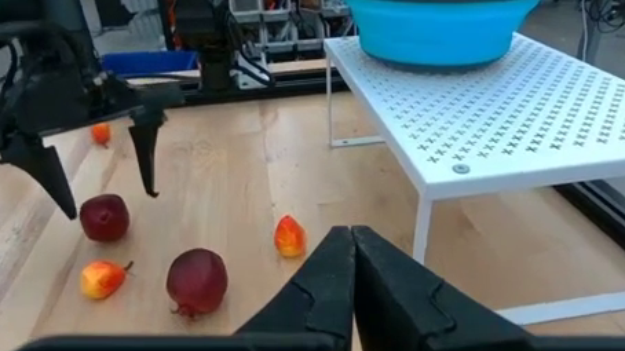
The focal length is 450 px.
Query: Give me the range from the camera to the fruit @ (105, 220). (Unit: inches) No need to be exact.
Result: 16 in
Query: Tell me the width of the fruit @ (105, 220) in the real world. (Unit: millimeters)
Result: 43 mm
